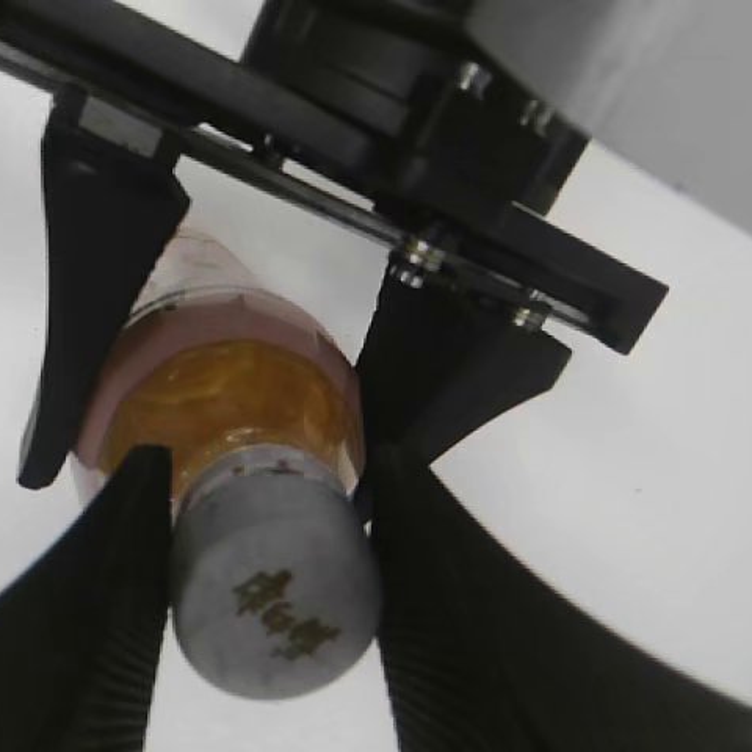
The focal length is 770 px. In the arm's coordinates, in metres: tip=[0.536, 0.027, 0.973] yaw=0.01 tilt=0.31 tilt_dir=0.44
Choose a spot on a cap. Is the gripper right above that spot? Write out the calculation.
Cap: at (273, 567)
Going straight down, the gripper lands at: (274, 508)
Error right in the picture ≈ -0.006 m
Error up in the picture ≈ 0.002 m
Picture right, in the arm's axes = (cos(yaw), sin(yaw)) = (cos(0.01), sin(0.01)) = (1.000, 0.010)
Picture up, in the arm's axes = (-sin(yaw), cos(yaw)) = (-0.010, 1.000)
Move = error right × picture right + error up × picture up = -0.006 × (1.000, 0.010) + 0.002 × (-0.010, 1.000) = (-0.006, 0.002) m
New position = tip + move = (0.536, 0.027) + (-0.006, 0.002) = (0.530, 0.029) m
Distance to move = √((-0.006)² + 0.002²) = 0.006 m
Lined up (within 0.02 m)? 0.006 < 0.02, so yes
